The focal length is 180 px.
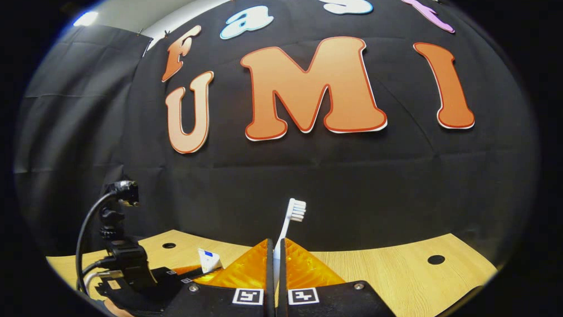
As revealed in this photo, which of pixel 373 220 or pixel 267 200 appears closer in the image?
pixel 373 220

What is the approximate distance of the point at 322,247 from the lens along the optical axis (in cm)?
45.9

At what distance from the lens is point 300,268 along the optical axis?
93 millimetres

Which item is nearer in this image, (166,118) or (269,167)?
(269,167)

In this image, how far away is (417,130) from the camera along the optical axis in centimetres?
32.7

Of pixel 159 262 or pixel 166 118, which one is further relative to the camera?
pixel 166 118

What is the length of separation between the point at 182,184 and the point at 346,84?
0.663 m

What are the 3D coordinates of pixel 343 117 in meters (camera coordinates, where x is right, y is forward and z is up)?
(0.144, 0.386, 0.106)

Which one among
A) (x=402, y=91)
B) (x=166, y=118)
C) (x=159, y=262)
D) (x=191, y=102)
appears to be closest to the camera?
(x=402, y=91)

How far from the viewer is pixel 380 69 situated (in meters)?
0.336

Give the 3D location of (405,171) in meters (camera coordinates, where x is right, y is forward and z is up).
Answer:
(0.299, 0.356, -0.033)

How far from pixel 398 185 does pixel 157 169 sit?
34.62 inches

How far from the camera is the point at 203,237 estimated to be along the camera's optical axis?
606mm

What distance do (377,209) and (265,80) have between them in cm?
48.2

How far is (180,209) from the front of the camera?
0.631 meters

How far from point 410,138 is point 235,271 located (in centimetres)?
43.7

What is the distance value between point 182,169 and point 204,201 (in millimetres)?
166

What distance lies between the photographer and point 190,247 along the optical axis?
50.6cm

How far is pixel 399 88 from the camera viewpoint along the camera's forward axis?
0.327 m

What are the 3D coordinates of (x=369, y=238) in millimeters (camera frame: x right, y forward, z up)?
(249, 410, -249)

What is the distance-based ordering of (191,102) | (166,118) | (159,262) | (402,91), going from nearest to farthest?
(402,91) → (159,262) → (191,102) → (166,118)

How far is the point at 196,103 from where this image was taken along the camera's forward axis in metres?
0.548

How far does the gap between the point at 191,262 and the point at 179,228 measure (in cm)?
30.5
